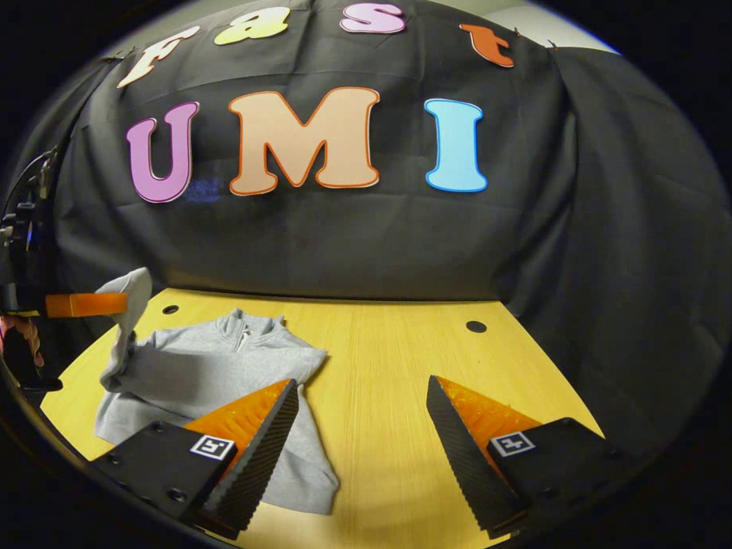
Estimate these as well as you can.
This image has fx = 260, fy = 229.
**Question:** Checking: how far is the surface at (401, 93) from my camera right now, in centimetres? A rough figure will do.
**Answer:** 54 centimetres

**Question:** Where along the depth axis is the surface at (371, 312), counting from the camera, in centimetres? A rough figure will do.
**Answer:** 67 centimetres

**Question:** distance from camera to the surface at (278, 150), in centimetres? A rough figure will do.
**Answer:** 55 centimetres

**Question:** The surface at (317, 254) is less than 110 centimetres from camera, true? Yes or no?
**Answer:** yes

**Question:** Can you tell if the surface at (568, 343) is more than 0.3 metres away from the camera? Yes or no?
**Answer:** yes

